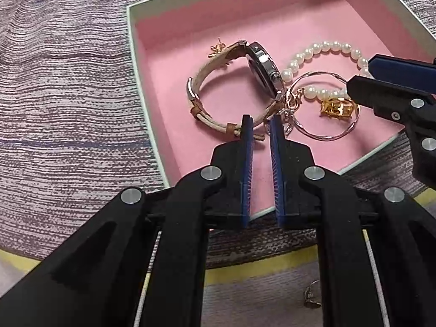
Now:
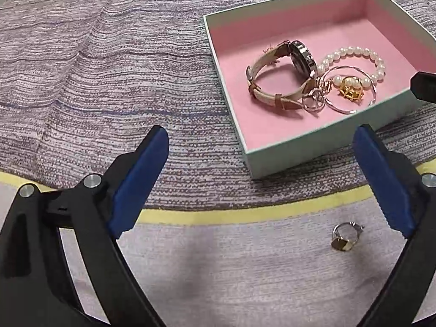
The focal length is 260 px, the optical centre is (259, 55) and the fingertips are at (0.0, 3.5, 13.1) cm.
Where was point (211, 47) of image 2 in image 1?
[137, 49]
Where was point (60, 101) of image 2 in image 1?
out of view
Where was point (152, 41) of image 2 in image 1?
[73, 36]
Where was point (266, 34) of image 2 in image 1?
[218, 22]
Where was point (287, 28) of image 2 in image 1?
[245, 13]
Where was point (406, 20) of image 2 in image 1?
[393, 4]
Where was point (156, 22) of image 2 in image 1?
[80, 8]
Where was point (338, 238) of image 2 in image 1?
[309, 300]
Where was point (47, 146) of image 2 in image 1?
out of view
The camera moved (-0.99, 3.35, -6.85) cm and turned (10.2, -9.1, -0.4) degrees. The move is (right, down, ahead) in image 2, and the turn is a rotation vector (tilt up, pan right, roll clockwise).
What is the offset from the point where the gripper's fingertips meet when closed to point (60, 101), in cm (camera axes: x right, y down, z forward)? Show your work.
Same point in image 1: out of view, so can't triangulate
Depth by eye ~ 19.0 cm
Right of the camera ~ -18.8 cm
Down from the camera ~ 4.4 cm
Offset = (right, down, depth) - fingertips = (-18.8, 4.4, 19.0) - (0.0, 3.5, 13.1) = (-18.8, 0.9, 5.9) cm
If I closed now, would that point be between the fingertips? no
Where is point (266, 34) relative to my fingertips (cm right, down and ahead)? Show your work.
Same point in image 1: (218, 22)
Lens distortion: small
Corrected for the turn = (218, 22) rotated by (-10.2, 9.1, 0.4) degrees = (260, 69)
Shift in y = 69 - 34 = 35 px
Pixels from centre = 69 - 55 = 14 px
Depth = (focal length * move down - pixels from centre * move ahead) / shift = (260 * 3.35 - 14 * (-6.85)) / 35 = (871 - (-95.9)) / 35 = 966.9 / 35 = 27.6 cm
Right of the camera = (x - centre x) * depth / focal length = (266 - 259) * 27.6 / 260 = 0.7 cm
Down from the camera = (y - centre y) * depth / focal length = (34 - 55) * 27.6 / 260 = -2.2 cm
Offset = (right, down, depth) - fingertips = (0.7, -2.2, 27.6) - (0.0, 3.5, 13.1) = (0.7, -5.7, 14.5) cm
If I closed now, would that point be between the fingertips? no
